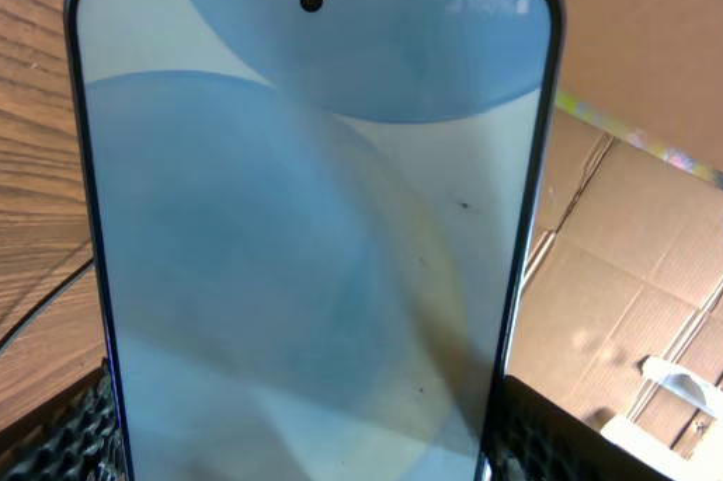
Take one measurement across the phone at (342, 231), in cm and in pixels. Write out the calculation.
Physical size ~ 7.6 cm
Edge pixels: (93, 231), (528, 231)
Size in the image = 528 - 93 = 435 px
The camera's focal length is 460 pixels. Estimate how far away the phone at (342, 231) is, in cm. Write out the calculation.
Depth = focal length * physical size / size in the image = 460 * 7.6 / 435 = 8.0 cm
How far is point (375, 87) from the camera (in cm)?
7.4
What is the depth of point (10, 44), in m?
0.160
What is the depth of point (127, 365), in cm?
8.6
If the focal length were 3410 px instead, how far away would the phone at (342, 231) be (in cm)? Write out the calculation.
Depth = focal length * physical size / size in the image = 3410 * 7.6 / 435 = 59.6 cm
